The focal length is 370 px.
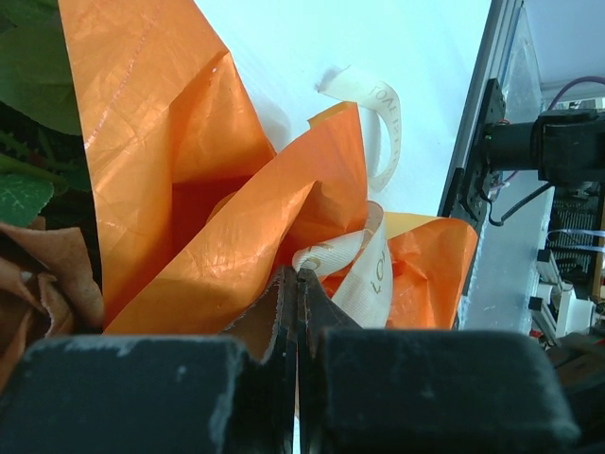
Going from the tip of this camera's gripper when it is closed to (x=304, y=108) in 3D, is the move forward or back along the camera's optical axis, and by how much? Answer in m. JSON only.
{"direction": "forward", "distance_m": 0.104}

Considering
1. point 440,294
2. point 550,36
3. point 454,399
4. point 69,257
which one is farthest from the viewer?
point 550,36

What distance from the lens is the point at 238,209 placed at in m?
0.106

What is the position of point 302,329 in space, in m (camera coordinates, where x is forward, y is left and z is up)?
(0.084, 0.000, -0.023)

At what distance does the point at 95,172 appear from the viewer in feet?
0.273

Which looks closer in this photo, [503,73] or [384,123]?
[384,123]

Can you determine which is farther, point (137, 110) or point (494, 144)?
point (494, 144)

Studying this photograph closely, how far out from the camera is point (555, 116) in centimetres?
42.9

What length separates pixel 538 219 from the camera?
2.751 feet

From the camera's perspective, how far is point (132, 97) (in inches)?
3.44

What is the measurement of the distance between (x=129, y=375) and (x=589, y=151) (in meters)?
0.504

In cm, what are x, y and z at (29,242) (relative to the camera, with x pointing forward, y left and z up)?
(6.7, 5.0, -0.2)

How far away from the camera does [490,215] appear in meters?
0.553

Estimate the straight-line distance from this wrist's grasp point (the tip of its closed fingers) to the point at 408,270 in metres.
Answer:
0.149

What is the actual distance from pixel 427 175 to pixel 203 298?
354mm

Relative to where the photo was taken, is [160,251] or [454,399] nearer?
[454,399]

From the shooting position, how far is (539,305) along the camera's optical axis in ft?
2.823

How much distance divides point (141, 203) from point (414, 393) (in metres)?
0.085

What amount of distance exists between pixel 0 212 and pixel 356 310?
0.426ft

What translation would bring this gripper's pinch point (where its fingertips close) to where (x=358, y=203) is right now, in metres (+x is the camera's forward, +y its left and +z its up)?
(0.013, -0.027, 0.029)

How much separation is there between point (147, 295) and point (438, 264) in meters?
0.232

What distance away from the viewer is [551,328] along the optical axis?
0.949 meters

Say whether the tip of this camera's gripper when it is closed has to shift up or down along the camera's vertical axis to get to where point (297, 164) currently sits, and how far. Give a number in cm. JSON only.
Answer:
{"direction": "up", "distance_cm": 4.0}

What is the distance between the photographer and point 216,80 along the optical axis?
0.110m

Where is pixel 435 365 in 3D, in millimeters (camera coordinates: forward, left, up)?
(33, -12, -12)

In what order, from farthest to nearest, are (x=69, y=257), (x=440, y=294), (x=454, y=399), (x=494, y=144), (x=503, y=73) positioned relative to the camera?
(x=503, y=73) > (x=494, y=144) > (x=440, y=294) > (x=69, y=257) > (x=454, y=399)

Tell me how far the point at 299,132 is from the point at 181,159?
0.148m
